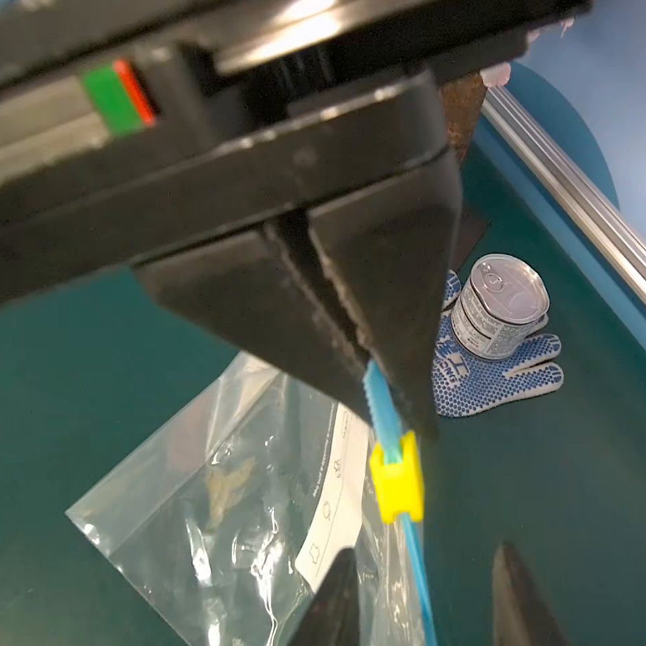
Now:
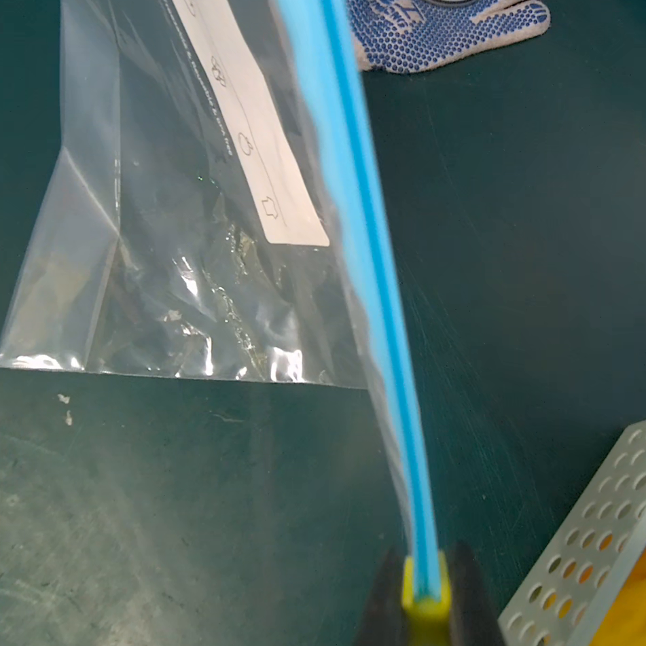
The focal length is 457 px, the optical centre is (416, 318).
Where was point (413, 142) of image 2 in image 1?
[452, 479]
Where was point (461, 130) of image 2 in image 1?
[491, 472]
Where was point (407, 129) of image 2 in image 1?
[448, 466]
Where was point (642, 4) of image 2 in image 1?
[633, 369]
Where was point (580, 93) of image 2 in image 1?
[584, 446]
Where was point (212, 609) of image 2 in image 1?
out of view
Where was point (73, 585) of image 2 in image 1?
out of view
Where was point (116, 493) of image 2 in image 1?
out of view
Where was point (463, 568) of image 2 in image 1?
on the gripper
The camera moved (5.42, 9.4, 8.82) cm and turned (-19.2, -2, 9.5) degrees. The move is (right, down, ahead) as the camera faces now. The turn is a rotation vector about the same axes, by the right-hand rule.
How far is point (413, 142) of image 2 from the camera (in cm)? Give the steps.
In image 1: (452, 479)
Lens distortion: small, but non-square pixels can throw off triangulation
Estimated depth ≈ 30.1 cm
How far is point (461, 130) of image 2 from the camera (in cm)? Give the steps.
In image 1: (491, 472)
Lens distortion: small, but non-square pixels can throw off triangulation
Estimated depth ≈ 31.0 cm
